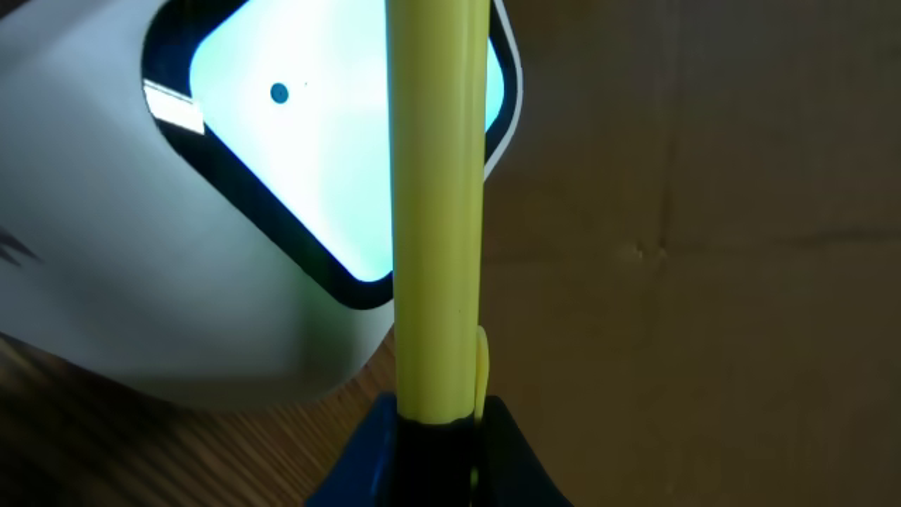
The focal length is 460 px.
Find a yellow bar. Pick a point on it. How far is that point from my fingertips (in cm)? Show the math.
Where the fingertips would meet: at (445, 419), depth ≈ 9.5 cm
Yellow bar: at (437, 27), depth ≈ 5.5 cm
Ahead = object depth − fingertip depth = 5.5 − 9.5 = -4.0 cm
Right of the fingertips ≈ -0.1 cm
Down from the fingertips ≈ -6.2 cm
Total distance = √(ahead² + right² + down²) = √((-4.0)² + (-0.1)² + (-6.2)²) = 7.4 cm
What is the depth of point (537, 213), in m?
0.21
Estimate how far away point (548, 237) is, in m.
0.22
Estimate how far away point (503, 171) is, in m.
0.20
